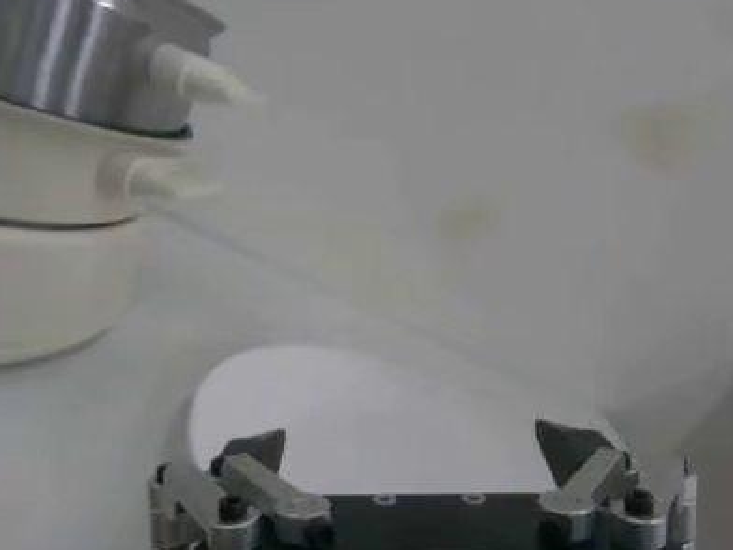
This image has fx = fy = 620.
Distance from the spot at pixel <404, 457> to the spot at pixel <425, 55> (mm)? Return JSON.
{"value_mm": 448}
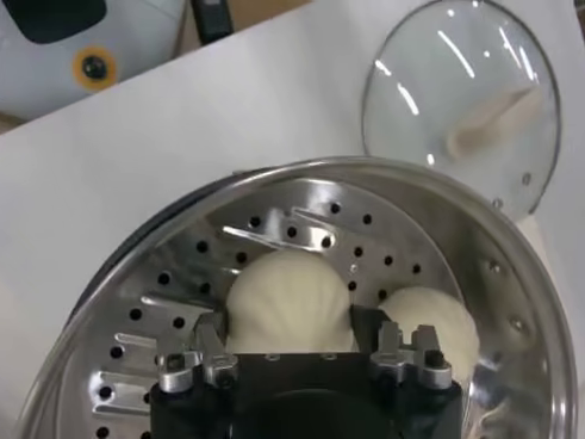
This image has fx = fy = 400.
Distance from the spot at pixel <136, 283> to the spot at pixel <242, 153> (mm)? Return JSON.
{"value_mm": 205}
